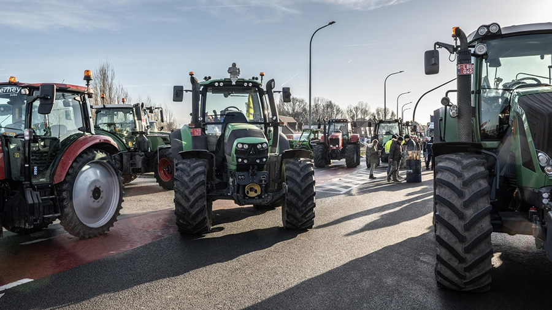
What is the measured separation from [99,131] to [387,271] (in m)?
9.94

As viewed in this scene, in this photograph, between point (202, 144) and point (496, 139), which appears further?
point (202, 144)

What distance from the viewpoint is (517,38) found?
4.79m

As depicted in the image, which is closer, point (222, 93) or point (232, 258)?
point (232, 258)

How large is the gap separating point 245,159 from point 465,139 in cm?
327

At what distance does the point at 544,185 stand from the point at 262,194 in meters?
3.94

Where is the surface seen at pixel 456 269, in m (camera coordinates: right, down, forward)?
(1.68, 1.07, 3.88)

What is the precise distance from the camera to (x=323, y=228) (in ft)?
23.6

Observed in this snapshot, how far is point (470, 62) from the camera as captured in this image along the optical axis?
4559 mm

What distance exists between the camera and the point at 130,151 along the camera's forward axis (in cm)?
1262

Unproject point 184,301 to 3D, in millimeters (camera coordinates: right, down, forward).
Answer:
(-908, 1445, 4113)

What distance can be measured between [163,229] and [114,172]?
1299 millimetres

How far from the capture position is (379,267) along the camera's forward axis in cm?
505

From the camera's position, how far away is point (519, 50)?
15.7ft

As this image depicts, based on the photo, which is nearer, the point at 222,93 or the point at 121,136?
the point at 222,93

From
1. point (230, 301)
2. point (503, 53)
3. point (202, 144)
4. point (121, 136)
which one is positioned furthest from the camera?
point (121, 136)

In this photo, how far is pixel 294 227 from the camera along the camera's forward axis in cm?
687

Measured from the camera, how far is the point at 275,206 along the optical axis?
922 cm

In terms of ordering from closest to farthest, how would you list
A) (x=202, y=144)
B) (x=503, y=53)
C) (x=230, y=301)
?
(x=230, y=301), (x=503, y=53), (x=202, y=144)

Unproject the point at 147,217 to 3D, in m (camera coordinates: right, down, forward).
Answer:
(-2.58, 1.26, 8.35)

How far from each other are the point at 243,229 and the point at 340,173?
37.1 feet

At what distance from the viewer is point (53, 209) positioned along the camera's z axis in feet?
19.6

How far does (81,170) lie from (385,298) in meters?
4.92
